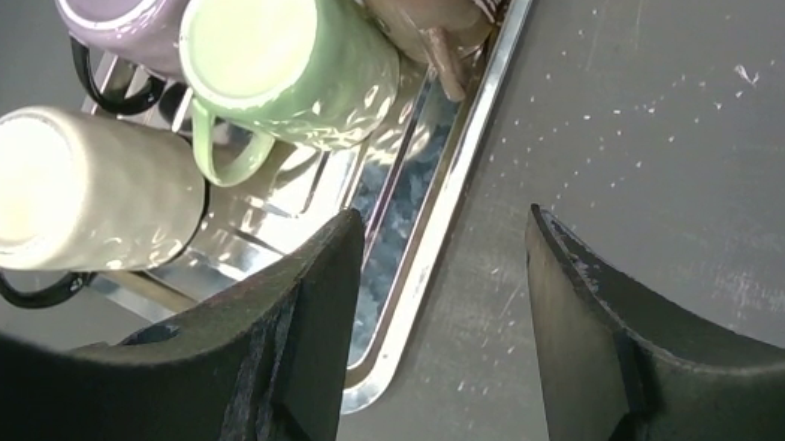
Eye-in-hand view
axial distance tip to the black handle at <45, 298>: 7.0 centimetres.
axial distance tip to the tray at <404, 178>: 11.6 centimetres.
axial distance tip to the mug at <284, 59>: 11.5 centimetres.
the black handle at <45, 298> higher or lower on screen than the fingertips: Lower.
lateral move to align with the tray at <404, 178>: Left: 2.7 centimetres.
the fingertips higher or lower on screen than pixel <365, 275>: Higher.
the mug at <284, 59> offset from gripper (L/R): Left: 7.3 centimetres.
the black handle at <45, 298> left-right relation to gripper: Left.
